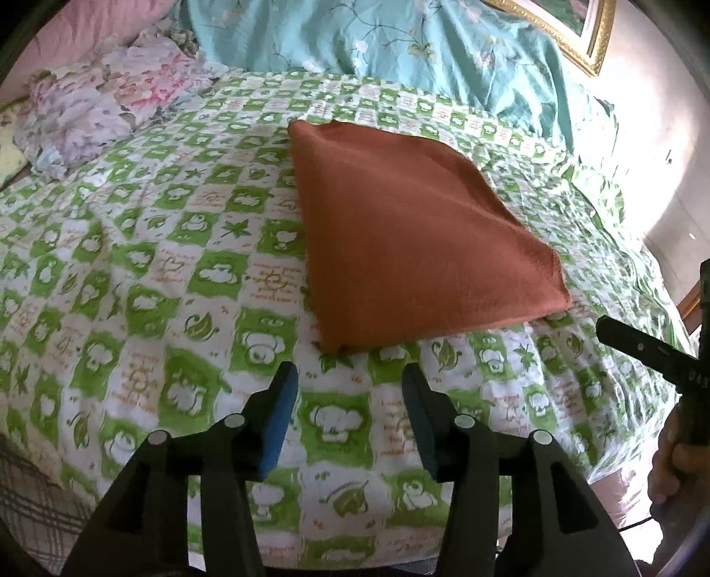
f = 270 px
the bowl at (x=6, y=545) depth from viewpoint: Bowl not found.
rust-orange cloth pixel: (x=412, y=247)
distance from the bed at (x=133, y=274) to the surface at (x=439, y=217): 25.4 centimeters.
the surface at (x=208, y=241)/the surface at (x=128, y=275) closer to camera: The surface at (x=128, y=275).
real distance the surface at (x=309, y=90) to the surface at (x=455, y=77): 35.0 centimeters.
